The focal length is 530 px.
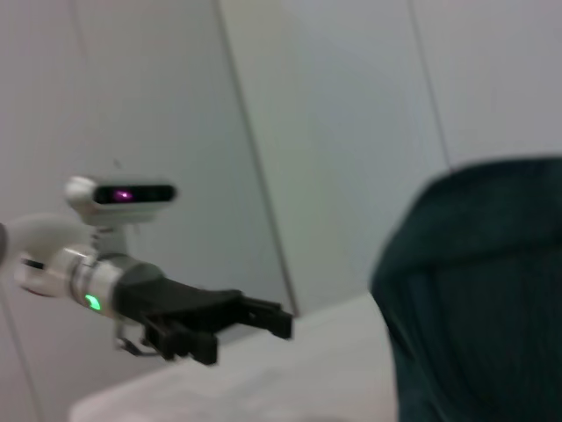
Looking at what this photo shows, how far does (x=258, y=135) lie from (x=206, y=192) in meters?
0.211

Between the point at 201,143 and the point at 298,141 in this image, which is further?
the point at 201,143

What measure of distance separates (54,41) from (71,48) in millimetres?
45

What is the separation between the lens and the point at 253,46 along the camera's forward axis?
3.822ft

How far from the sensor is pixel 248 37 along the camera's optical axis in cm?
117.7

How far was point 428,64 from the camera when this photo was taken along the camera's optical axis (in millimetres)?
696

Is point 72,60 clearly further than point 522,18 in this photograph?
Yes

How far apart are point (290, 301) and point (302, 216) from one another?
0.306 m

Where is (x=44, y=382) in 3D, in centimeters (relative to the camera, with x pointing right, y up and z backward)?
(-58.2, -40.9, -129.0)

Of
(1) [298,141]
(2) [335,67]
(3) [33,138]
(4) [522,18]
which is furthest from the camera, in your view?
(3) [33,138]

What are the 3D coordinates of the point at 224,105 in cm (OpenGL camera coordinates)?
(-16.2, 27.6, -137.9)

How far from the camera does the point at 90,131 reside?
52.73 inches

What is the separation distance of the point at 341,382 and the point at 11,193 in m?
1.077

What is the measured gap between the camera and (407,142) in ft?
2.549

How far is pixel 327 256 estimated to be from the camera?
1.118 meters

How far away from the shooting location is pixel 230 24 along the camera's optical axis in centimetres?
125.5

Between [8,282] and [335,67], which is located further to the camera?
[8,282]

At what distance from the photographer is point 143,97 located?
4.463ft

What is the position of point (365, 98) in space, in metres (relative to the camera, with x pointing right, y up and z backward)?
(0.124, 0.179, -0.840)

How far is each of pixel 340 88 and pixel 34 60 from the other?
84.9cm

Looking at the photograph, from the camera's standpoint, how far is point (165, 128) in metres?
1.362

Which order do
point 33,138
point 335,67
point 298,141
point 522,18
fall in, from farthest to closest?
point 33,138 > point 298,141 > point 335,67 > point 522,18
